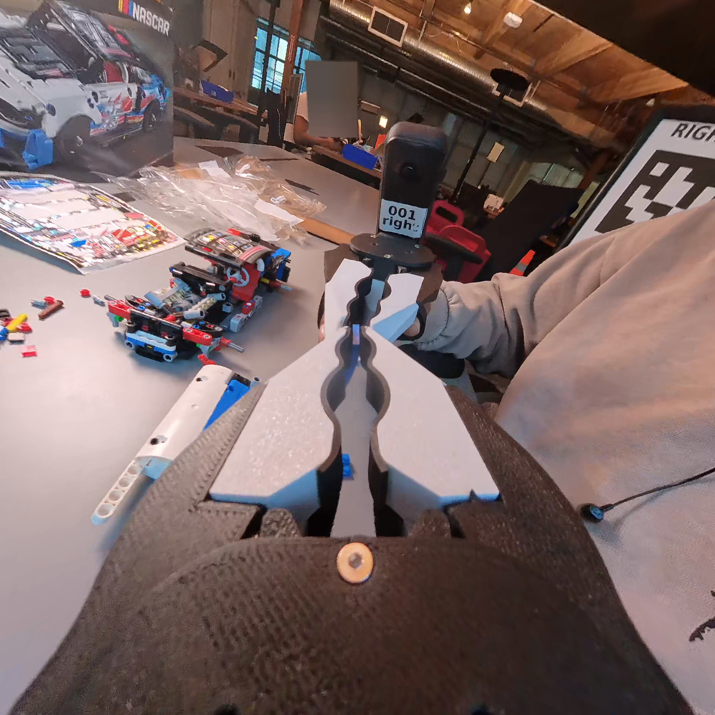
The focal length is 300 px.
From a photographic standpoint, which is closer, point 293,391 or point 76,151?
point 293,391

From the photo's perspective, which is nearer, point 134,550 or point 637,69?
point 134,550

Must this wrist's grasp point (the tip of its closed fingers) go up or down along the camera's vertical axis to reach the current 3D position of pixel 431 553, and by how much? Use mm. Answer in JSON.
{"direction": "down", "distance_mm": 48}

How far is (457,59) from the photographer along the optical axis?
4984 millimetres

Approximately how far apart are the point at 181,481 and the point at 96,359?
24.1cm

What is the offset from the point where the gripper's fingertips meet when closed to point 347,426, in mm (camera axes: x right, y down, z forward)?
(-9, 77, 123)

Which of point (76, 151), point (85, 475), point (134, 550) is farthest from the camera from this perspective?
point (76, 151)

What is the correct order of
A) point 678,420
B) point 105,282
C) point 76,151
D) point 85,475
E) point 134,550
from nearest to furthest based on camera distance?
point 134,550 → point 85,475 → point 678,420 → point 105,282 → point 76,151

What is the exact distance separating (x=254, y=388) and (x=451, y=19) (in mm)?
7486

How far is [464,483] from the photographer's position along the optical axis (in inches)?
2.64

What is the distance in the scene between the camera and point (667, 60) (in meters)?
2.934

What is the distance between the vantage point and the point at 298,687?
3.8 centimetres

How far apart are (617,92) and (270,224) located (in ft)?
21.288

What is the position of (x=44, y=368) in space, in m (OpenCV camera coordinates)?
(-0.227, 0.008, 0.217)

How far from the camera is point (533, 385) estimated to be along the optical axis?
28.9cm

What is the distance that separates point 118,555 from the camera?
5.4cm

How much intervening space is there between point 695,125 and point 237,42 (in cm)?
585.5

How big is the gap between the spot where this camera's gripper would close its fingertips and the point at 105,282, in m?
0.315

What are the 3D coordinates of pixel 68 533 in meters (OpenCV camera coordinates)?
(-0.148, 0.090, 0.153)

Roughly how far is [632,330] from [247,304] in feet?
1.202

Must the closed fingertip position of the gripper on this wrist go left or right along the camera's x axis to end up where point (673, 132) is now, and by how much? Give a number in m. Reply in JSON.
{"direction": "right", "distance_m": 0.562}

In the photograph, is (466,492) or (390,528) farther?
(390,528)

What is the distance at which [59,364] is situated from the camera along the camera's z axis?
0.224 meters

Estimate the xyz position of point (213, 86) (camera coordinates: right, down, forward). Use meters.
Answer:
(-1.399, -2.630, 2.916)

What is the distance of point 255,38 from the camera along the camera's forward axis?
4357 millimetres

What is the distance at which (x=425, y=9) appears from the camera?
16.070ft

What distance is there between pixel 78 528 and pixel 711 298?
17.14 inches
